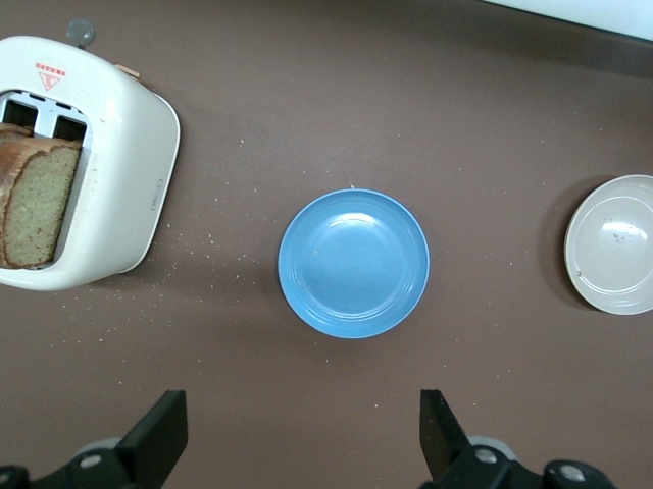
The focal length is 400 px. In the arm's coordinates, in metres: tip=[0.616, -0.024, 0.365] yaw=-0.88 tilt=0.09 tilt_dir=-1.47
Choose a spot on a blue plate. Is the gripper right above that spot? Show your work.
Blue plate: at (354, 263)
Going straight down, the gripper lands at: (301, 258)
Offset right in the image: about 0.070 m
Offset up in the image: about -0.009 m
Image right, in the arm's axes = (cos(yaw), sin(yaw)) = (cos(-0.88), sin(-0.88)) = (0.637, -0.771)
Image up, in the arm's axes = (-sin(yaw), cos(yaw)) = (0.771, 0.637)
Move = offset right * image right + offset up * image up = 0.070 * (0.637, -0.771) + (-0.009) * (0.771, 0.637) = (0.038, -0.060) m
Goal = tip + move = (0.616, -0.024) + (0.038, -0.060) = (0.654, -0.084) m
Distance to move = sqrt(0.038^2 + (-0.060)^2) = 0.071 m
Lined up (within 0.02 m)? 0.071 >= 0.02, so no
